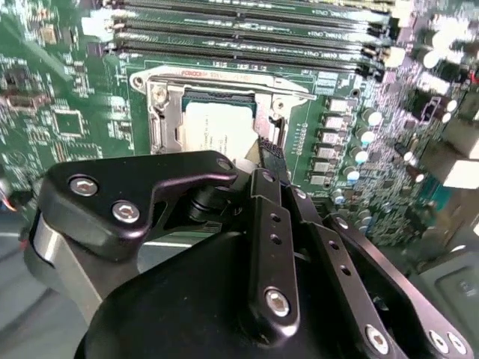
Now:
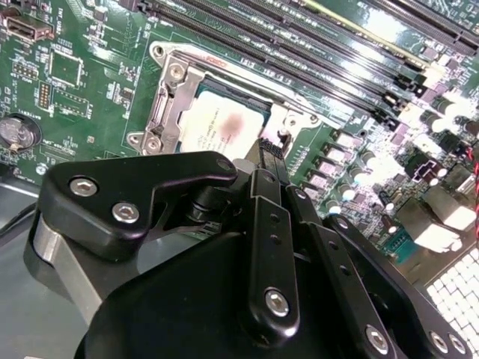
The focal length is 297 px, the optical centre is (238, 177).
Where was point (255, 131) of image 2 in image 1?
[248, 125]
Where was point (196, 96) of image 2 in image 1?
[183, 110]
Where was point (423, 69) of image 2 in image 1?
[389, 12]
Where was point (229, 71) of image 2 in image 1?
[205, 78]
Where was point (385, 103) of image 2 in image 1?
[366, 57]
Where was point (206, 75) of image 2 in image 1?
[186, 88]
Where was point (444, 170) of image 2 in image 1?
[454, 102]
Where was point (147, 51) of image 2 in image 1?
[129, 84]
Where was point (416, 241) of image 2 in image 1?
[445, 184]
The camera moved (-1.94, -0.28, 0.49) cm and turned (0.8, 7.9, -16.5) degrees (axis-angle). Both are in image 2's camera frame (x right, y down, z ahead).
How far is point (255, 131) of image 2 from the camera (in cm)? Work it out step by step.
Match in image 1: (248, 125)
Lens distortion: small
Without the rotation = (248, 125) rotated by (-0.8, -7.9, 16.5) degrees = (221, 128)
Disparity in x = 221 - 255 = -34 px
Pixels from centre = 221 - 238 = -17 px
Depth = (focal length * move right - pixels from centre * move ahead) / disparity = (297 * (-1.94) - (-17) * 0.49) / (-34) = (-576.18 - (-8.33)) / (-34) = -567.85 / (-34) = 16.7 cm
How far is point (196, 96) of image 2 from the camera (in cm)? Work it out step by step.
Match in image 1: (183, 110)
Lens distortion: small
Without the rotation = (183, 110) rotated by (-0.8, -7.9, 16.5) degrees = (162, 93)
Disparity in x = 162 - 196 = -34 px
Pixels from centre = 162 - 238 = -76 px
Depth = (focal length * move right - pixels from centre * move ahead) / disparity = (297 * (-1.94) - (-76) * 0.49) / (-34) = (-576.18 - (-37.24)) / (-34) = -538.94 / (-34) = 15.9 cm
